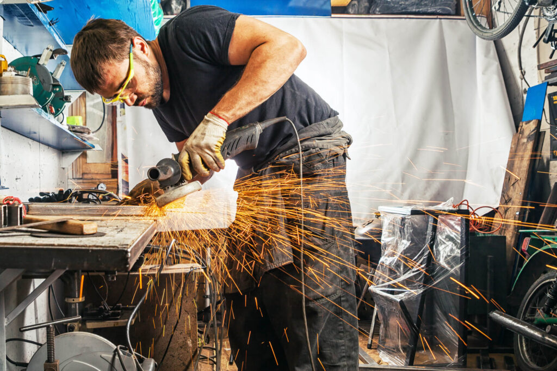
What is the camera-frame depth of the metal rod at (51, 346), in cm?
122.2
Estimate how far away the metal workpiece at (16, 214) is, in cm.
89.0
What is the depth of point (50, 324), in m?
1.294
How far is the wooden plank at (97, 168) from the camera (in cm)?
349.2
